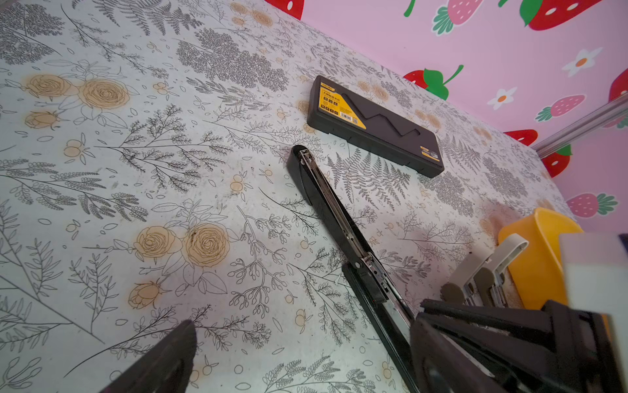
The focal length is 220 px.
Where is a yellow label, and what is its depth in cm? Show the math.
Pixel: (332, 102)
Endpoints: (320, 94), (365, 126)
Apparent size = √((365 − 320)² + (126 − 94)²) = 55 px
True size ≈ 8.2 cm
Depth = focal length × true size / apparent size = 220 × 8.2 / 55 = 32.8 cm
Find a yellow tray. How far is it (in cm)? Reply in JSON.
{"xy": [535, 269], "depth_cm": 32.2}
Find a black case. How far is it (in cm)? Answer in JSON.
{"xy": [393, 138], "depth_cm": 35.4}
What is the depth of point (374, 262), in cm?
23.4
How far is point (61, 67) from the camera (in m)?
0.220
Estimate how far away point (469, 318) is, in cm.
17.5
